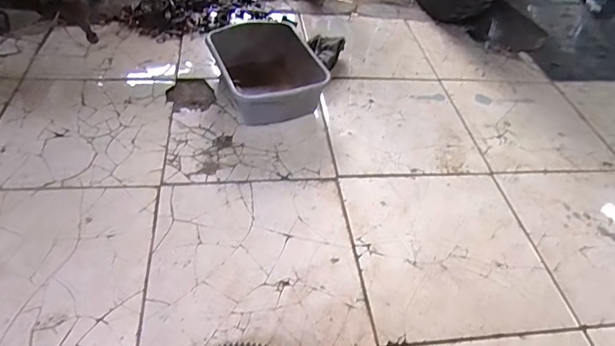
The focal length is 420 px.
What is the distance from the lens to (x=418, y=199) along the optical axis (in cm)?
98.1

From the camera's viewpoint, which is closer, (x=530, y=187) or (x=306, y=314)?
(x=306, y=314)

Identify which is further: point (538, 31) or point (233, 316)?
point (538, 31)

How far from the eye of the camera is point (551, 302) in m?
0.833

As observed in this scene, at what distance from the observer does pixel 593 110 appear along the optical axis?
1.300m

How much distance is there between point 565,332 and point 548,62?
106.3 cm

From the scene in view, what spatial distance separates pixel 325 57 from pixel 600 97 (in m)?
0.895

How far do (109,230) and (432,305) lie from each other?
2.138ft

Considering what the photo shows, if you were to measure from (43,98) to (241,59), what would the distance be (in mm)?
528

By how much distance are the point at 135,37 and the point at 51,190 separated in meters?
0.624

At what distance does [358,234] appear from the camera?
89.6 centimetres

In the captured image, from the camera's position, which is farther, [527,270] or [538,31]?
[538,31]

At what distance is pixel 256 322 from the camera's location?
2.458 feet

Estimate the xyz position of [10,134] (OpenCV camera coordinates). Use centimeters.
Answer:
(-69.9, -9.0, 99.2)

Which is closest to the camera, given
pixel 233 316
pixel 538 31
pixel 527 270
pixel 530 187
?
pixel 233 316

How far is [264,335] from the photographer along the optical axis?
28.90 inches

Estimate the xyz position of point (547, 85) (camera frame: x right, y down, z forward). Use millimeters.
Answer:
(783, -284, 1373)

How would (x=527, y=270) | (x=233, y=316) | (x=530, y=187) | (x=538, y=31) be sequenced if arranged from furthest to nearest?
(x=538, y=31)
(x=530, y=187)
(x=527, y=270)
(x=233, y=316)

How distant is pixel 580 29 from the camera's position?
5.536ft

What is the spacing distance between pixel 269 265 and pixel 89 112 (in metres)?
0.626

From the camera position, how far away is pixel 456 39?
1.514m

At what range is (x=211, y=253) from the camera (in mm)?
836

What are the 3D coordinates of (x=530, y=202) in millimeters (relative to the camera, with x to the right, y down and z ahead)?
(535, 70, 1009)
